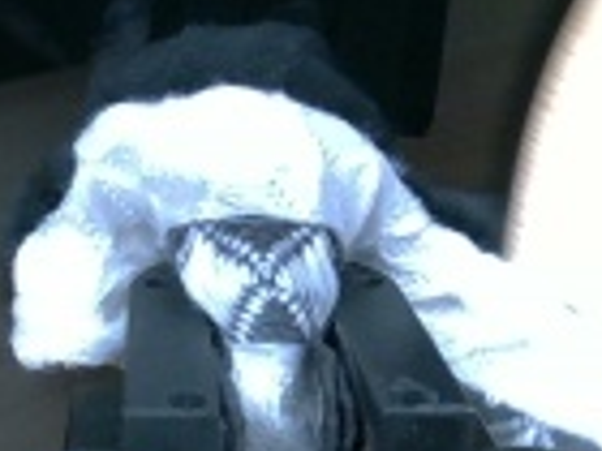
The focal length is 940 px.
What distance is the spot at (148, 225) from the camera at? Tell me briefly. The distance between the lens and the spot at (148, 225) is 109mm.
What distance is the spot at (234, 148) from the camera at? Tell me briefly. The distance between the lens and the spot at (234, 148) is 105mm.
What distance is the spot at (333, 199) from the camera at? Tell me briefly. The distance between the lens and the spot at (333, 199) is 109mm.
What distance is the spot at (389, 397) from the camera at? Tell me briefly. The distance between the lens and the spot at (389, 397) is 77mm.
What distance is the spot at (380, 281) from the camera at? Tell me briefly. The distance between the lens and the spot at (380, 281) is 103mm.
